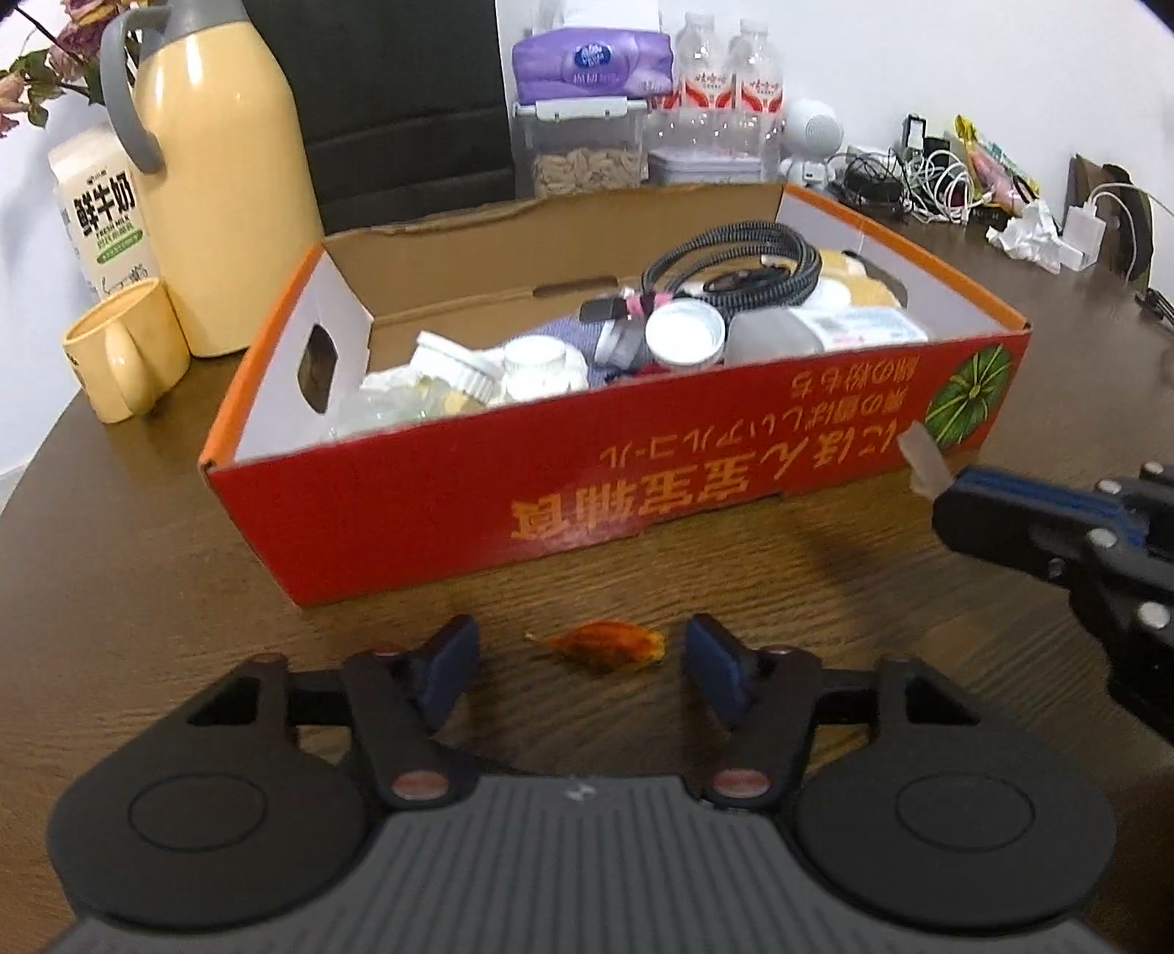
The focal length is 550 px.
Depth reading at the table at <148, 557>? Report lengths in m. Tell me briefly. Answer: The table at <148, 557> lies at roughly 0.205 m from the camera.
How long is the orange wrapper at <601, 644> from one end to the other? Report lengths in m. Tell me briefly. Answer: The length of the orange wrapper at <601, 644> is about 0.036 m.
